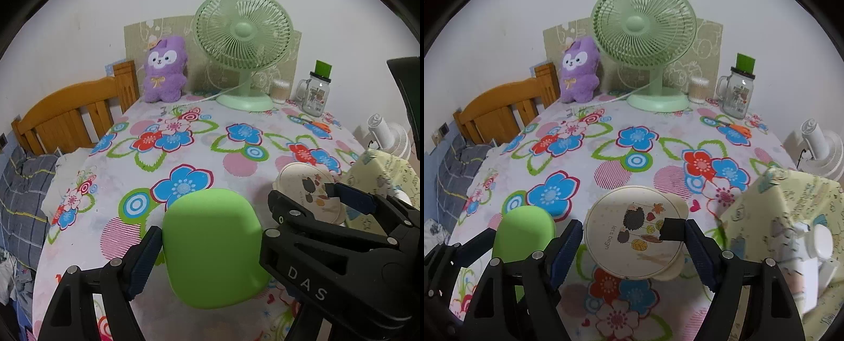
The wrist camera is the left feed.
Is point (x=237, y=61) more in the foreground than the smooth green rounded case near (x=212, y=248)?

No.

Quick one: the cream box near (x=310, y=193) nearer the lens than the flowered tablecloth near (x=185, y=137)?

Yes.

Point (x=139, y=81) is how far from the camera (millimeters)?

Roughly 498 millimeters.

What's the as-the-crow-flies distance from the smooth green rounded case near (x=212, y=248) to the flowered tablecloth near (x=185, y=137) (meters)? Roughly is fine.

Roughly 0.25 meters.

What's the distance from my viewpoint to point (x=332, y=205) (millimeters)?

Roughly 124 millimeters.

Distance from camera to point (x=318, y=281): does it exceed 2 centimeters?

Yes.

